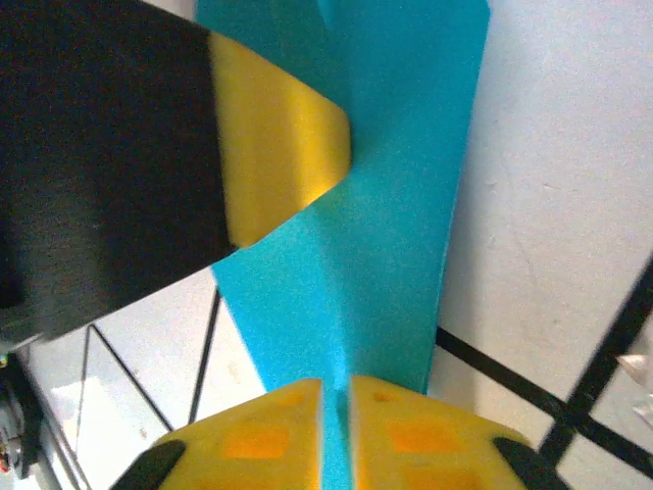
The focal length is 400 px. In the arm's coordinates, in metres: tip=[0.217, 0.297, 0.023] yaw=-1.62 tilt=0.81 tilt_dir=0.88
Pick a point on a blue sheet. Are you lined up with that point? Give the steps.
Blue sheet: pixel (332, 298)
Spot straight below the gripper: (358, 387)
Gap right in the image ≈ -0.006 m
Gap up in the image ≈ 0.022 m
Image right, in the arm's axes = (cos(yaw), sin(yaw)) = (cos(-1.62), sin(-1.62)) = (-0.049, -0.999)
Image up, in the arm's axes = (-sin(yaw), cos(yaw)) = (0.999, -0.049)
Move = gap right × image right + gap up × image up = -0.006 × (-0.049, -0.999) + 0.022 × (0.999, -0.049) = (0.022, 0.005) m
New position = tip + move = (0.217, 0.297) + (0.022, 0.005) = (0.239, 0.302) m
Distance to move = √(0.022² + 0.005²) = 0.023 m
Lined up (within 0.02 m)? 0.023 ≥ 0.02, so no
